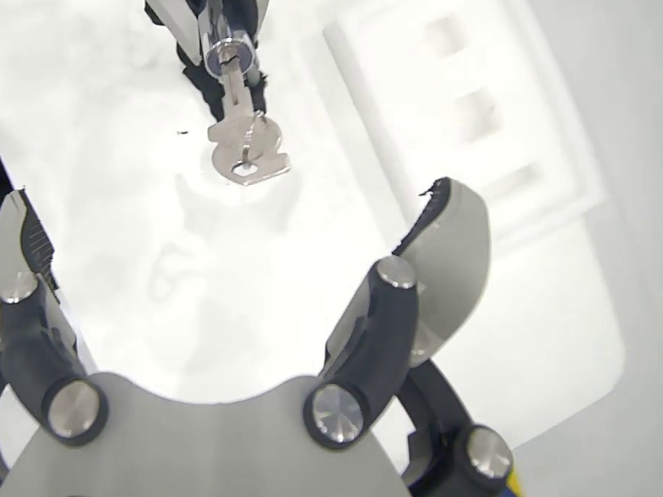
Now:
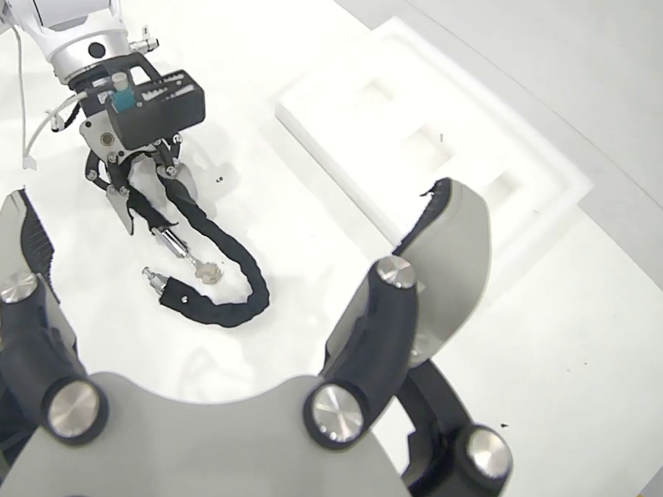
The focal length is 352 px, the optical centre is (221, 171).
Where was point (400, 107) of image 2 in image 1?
[464, 61]
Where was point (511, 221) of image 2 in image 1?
[520, 210]
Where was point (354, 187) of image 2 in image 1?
[386, 139]
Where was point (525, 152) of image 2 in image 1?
[563, 147]
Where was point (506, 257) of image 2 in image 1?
[502, 242]
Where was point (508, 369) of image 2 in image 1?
[459, 329]
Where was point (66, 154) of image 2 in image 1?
[63, 18]
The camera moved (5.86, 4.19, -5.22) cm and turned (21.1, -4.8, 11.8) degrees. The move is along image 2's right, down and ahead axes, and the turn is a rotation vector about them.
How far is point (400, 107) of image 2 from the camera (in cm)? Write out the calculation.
Match in image 1: (464, 61)
Lens distortion: too large to triangulate
Estimated depth ~ 42.9 cm
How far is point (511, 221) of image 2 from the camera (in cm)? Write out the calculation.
Match in image 1: (520, 210)
Lens distortion: too large to triangulate
Estimated depth ~ 36.5 cm
